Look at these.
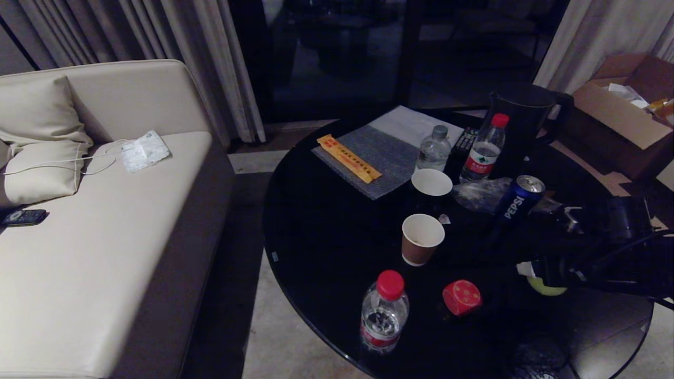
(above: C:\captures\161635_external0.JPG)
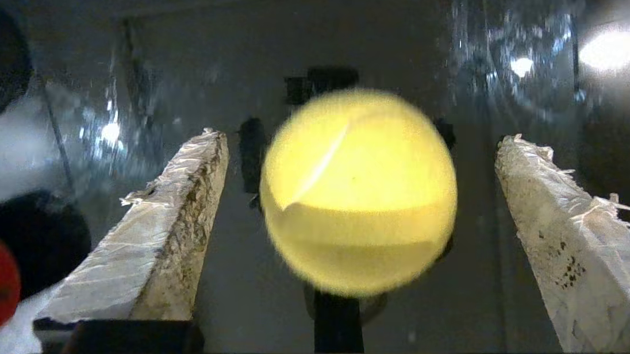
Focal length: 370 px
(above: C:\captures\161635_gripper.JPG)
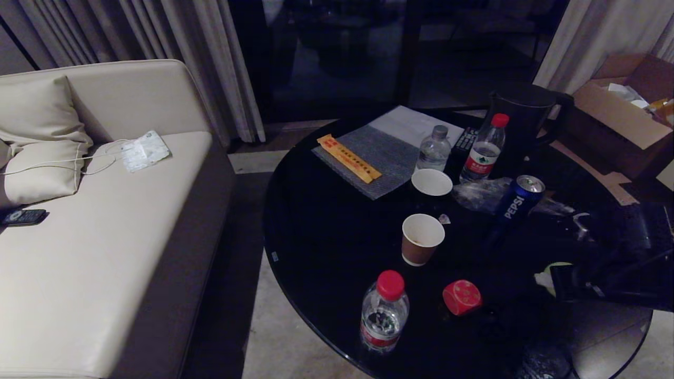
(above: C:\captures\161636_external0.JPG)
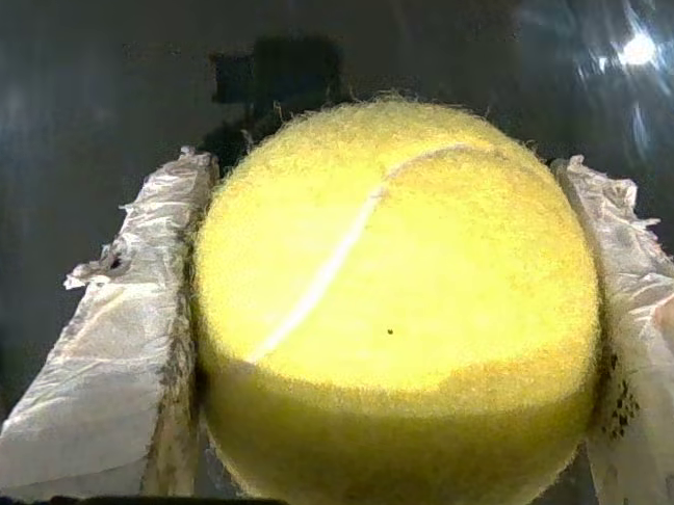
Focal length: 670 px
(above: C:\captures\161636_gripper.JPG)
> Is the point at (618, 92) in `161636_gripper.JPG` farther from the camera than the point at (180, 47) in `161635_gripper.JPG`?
Yep
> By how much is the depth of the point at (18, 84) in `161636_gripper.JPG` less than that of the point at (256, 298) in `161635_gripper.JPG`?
2.5 cm
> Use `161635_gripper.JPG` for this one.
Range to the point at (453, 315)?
Approx. 19.1 cm
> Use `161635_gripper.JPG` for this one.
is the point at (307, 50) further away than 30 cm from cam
Nope
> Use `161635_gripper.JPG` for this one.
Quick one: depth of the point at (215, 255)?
Approx. 18.9 cm
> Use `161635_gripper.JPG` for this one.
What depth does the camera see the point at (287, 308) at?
Approx. 19.4 cm
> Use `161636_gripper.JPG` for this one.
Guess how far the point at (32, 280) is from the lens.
Approx. 17.8 cm
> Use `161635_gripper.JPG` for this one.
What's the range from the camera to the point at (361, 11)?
Approx. 16.1 cm
